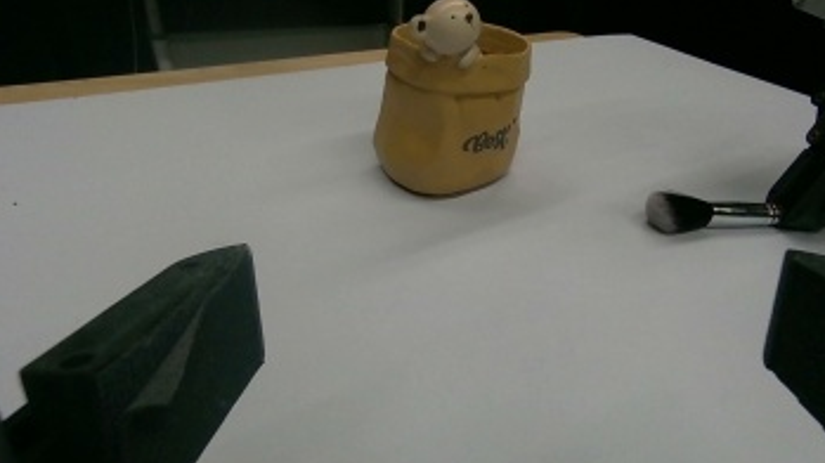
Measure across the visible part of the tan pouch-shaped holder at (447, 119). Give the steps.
True size ≈ 7.3 cm
Edges: (384, 98), (518, 118)
Apparent size = √((518 − 384)² + (118 − 98)²) = 135 px
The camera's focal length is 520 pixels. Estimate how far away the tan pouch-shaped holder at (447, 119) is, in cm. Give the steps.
Distance from the camera = focal length × true size ÷ apparent size = 520 × 7.3 ÷ 135 = 28.1 cm
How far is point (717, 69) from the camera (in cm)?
56.8
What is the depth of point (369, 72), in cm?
45.2
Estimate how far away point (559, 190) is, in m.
0.308
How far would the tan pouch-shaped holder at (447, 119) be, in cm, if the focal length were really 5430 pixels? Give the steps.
Distance from the camera = focal length × true size ÷ apparent size = 5430 × 7.3 ÷ 135 = 293.6 cm
